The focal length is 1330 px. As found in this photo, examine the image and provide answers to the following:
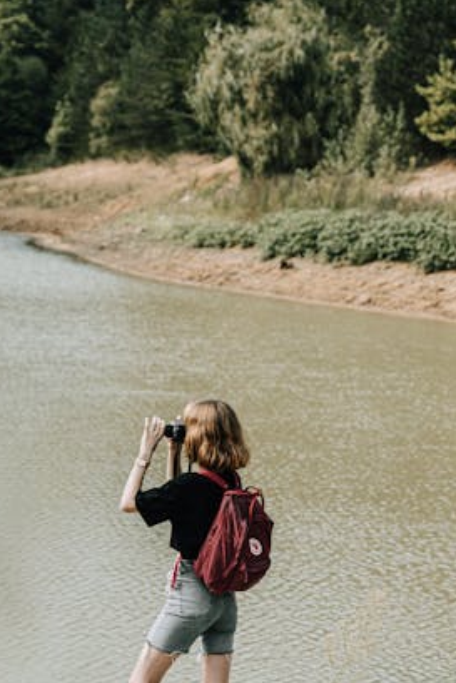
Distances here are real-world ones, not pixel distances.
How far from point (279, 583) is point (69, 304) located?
13347 millimetres

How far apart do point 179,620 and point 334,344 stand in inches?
498

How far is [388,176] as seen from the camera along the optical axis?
91.1 ft

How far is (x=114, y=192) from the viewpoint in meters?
40.3

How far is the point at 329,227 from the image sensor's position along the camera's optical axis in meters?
23.7

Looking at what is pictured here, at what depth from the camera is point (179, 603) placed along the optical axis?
4.25 metres

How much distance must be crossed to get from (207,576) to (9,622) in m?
2.74

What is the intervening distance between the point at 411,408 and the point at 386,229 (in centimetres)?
1071

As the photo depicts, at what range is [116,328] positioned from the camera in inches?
706

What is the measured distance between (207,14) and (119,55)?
16.3 ft

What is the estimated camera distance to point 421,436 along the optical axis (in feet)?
37.1

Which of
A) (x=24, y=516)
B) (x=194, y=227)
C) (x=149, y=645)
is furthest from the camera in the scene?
(x=194, y=227)

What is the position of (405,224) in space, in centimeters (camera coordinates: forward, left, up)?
(2279, -304, 201)

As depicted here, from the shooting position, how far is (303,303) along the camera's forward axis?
2131 centimetres

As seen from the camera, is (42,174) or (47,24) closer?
(42,174)

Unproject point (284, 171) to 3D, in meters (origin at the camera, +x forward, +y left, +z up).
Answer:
(29.47, -1.26, 3.78)

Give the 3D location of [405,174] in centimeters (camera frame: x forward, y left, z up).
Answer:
(2987, -399, 376)

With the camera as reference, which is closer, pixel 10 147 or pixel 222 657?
pixel 222 657

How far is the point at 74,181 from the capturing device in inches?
1742

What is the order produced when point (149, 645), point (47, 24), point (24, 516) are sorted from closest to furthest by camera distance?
point (149, 645)
point (24, 516)
point (47, 24)

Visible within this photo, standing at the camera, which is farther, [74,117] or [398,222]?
[74,117]

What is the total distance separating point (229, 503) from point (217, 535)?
10cm

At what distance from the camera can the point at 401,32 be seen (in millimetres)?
32703
